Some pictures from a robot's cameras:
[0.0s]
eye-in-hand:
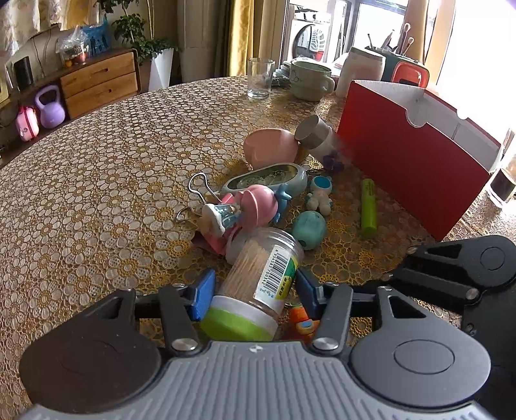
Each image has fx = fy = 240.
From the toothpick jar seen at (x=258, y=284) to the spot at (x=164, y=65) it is 171.5 centimetres.
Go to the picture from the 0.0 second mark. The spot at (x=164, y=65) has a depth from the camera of 133.8 centimetres.
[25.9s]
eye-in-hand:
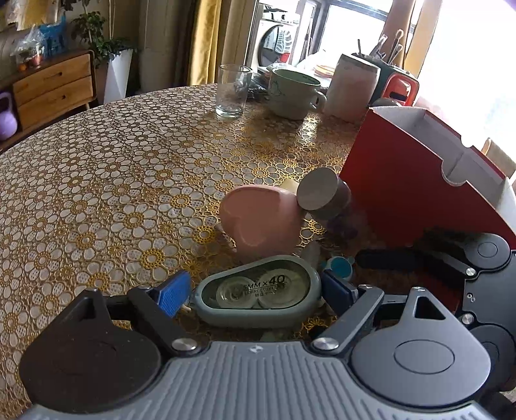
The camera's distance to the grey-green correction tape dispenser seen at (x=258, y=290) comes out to 13.3 centimetres.
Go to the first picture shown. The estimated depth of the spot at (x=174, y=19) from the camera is 122.6 centimetres.
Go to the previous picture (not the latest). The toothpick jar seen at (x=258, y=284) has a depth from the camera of 13.6 centimetres.
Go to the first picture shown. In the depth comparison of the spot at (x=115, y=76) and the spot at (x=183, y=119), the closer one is the spot at (x=183, y=119).
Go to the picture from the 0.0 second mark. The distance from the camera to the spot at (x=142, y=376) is 4.4 centimetres.
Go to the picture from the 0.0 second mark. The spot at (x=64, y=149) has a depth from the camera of 29.7 centimetres.
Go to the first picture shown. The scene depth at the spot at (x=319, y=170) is 28.2 centimetres.
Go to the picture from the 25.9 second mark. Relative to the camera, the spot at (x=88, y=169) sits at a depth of 22.5 centimetres.
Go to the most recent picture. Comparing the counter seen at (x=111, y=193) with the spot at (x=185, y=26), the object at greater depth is the spot at (x=185, y=26).
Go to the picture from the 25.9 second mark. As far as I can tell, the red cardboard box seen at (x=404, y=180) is 19.2 centimetres from the camera.
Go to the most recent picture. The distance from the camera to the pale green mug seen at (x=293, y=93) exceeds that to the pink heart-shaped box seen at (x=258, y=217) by 17.2 centimetres.
